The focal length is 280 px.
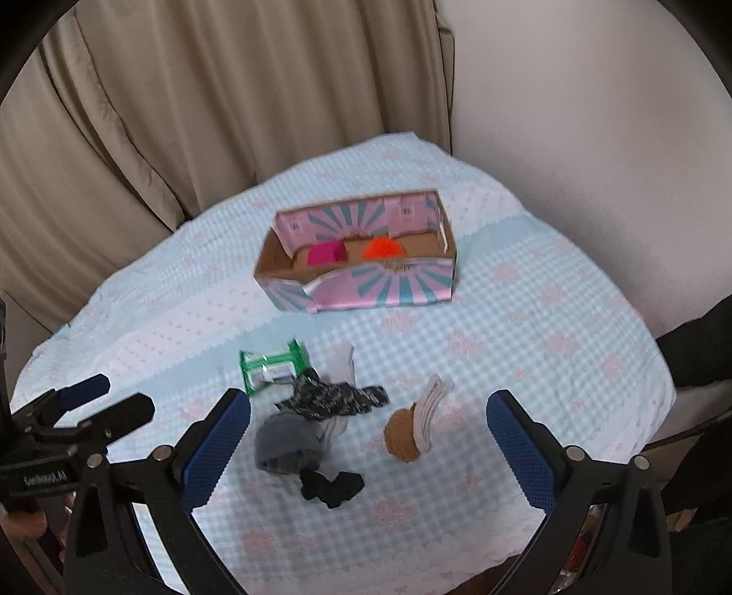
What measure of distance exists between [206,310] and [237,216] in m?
0.291

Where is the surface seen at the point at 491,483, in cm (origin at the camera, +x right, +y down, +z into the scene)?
(15.8, 21.4, 27.5)

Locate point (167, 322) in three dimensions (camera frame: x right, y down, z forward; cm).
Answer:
(-45.7, 2.9, 54.7)

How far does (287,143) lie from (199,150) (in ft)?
0.970

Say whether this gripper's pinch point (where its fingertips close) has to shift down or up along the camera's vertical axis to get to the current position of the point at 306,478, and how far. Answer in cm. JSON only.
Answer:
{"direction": "down", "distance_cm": 17.7}

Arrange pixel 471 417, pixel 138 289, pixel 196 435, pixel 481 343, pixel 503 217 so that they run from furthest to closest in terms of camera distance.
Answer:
pixel 138 289 > pixel 503 217 > pixel 481 343 > pixel 471 417 > pixel 196 435

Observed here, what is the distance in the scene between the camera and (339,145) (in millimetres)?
831

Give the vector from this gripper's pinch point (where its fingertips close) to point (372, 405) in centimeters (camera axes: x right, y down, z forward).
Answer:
(1.1, 8.9, 23.0)

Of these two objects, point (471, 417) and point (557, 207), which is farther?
point (557, 207)

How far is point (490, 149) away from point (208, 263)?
0.878m

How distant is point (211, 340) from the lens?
1.608 ft

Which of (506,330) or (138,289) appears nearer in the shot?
(506,330)

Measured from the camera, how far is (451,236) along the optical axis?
38.2 centimetres

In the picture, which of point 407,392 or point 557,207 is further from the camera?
point 557,207

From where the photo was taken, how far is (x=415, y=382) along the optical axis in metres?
0.376

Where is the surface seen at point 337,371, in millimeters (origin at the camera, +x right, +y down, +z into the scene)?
(-37, 90, 409)

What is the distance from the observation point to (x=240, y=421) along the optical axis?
9.6cm

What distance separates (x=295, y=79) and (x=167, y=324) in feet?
2.534

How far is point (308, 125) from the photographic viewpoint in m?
0.756

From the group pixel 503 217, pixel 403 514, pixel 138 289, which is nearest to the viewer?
pixel 403 514

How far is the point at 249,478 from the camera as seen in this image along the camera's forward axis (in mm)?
336

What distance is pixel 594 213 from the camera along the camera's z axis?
18.81 inches

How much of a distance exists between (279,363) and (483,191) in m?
0.569

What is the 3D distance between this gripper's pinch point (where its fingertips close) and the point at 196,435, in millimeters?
78

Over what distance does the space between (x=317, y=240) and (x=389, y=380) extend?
1.027 feet

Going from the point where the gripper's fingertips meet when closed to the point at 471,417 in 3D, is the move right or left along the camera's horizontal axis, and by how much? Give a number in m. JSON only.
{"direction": "right", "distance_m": 0.139}

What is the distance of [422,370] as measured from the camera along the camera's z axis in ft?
1.257
